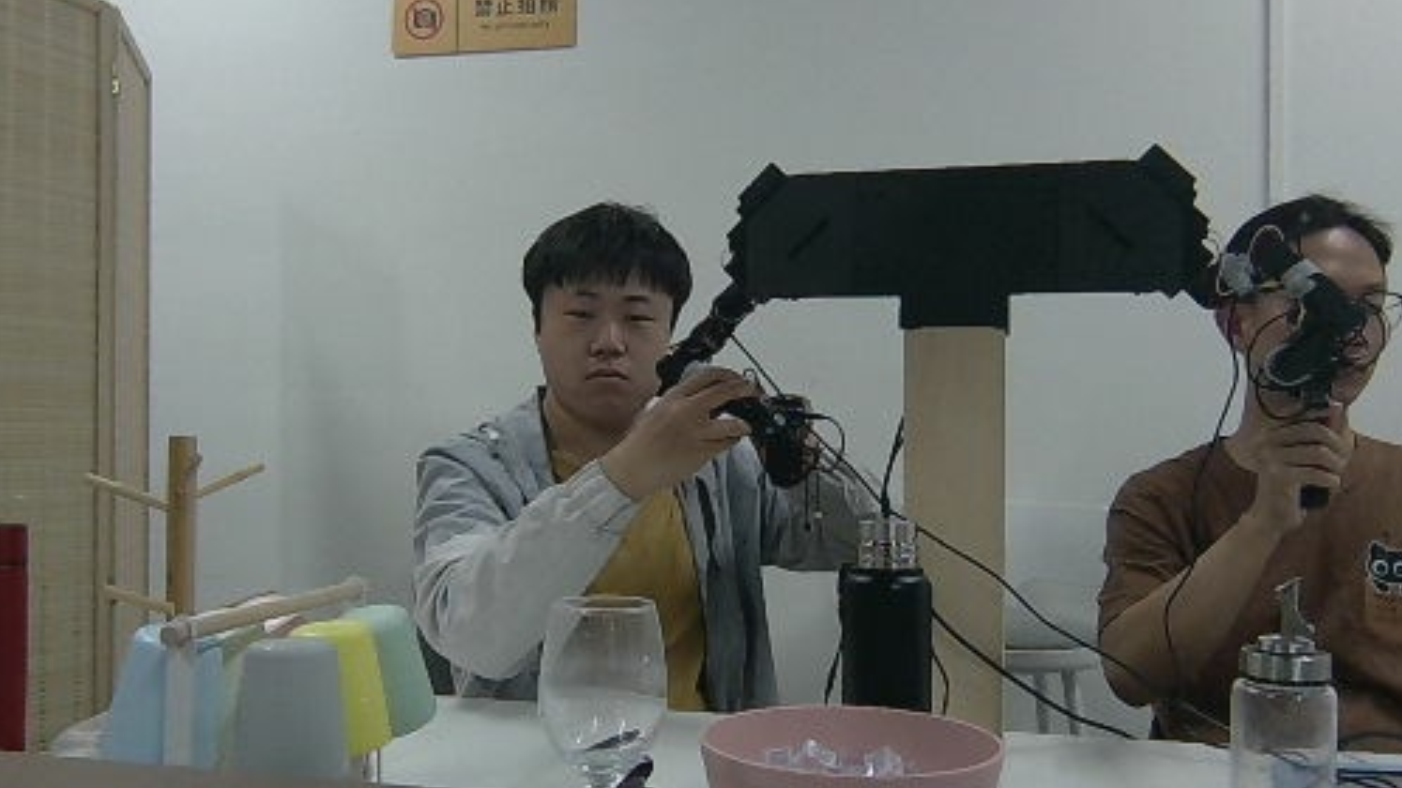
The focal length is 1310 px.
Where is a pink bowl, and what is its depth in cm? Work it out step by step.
Position in the image: (944, 786)
Endpoints: (701, 752), (998, 775)
Span in the image = √((998 − 701)² + (775 − 752)²) = 298 px
True span ≈ 18.1 cm
Depth = focal length × true span ÷ span in the image = 1310 × 18.1 ÷ 298 = 79.6 cm
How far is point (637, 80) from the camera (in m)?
2.649
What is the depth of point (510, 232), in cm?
270.0
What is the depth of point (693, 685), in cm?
158.7
